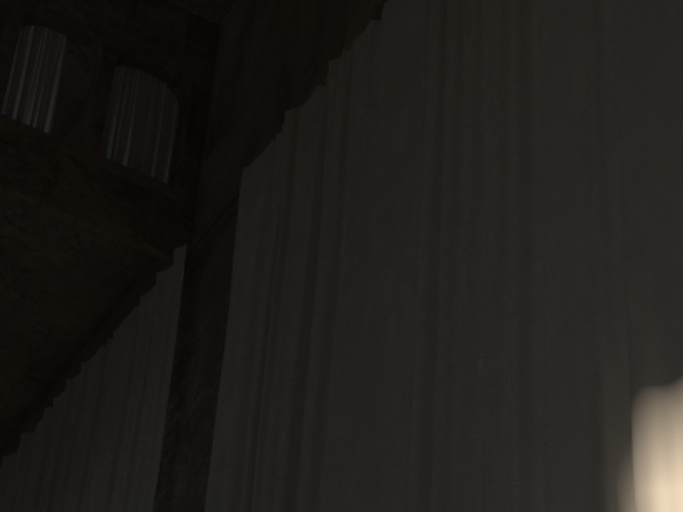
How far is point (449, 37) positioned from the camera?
8.78 meters

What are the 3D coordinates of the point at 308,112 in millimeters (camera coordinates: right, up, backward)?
(-243, 986, -10537)

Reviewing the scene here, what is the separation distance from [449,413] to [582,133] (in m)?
1.44

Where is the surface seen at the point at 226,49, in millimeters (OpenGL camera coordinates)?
(-1047, 1834, -13595)

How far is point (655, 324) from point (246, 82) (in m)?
7.25

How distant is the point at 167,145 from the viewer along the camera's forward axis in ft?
44.1

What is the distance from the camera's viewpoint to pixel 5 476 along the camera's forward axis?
48.1 feet

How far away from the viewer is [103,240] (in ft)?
42.9

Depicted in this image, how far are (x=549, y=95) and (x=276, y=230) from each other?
3.08m

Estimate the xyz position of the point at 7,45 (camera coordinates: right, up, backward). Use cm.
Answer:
(-281, 174, -1252)

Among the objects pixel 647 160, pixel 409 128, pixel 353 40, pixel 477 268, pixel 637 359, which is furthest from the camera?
pixel 353 40

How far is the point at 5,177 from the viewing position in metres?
11.8

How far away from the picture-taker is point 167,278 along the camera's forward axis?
12147 mm

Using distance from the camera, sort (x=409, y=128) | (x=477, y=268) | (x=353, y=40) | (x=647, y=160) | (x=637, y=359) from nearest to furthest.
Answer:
1. (x=637, y=359)
2. (x=647, y=160)
3. (x=477, y=268)
4. (x=409, y=128)
5. (x=353, y=40)

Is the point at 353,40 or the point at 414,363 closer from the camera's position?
the point at 414,363

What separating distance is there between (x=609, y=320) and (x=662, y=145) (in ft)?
2.59

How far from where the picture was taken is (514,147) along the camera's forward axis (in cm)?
754

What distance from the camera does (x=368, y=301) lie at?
8471 mm

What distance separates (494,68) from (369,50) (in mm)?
1892

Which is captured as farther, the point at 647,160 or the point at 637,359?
the point at 647,160

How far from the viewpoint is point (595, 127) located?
6938 mm

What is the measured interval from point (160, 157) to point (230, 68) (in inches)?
38.6
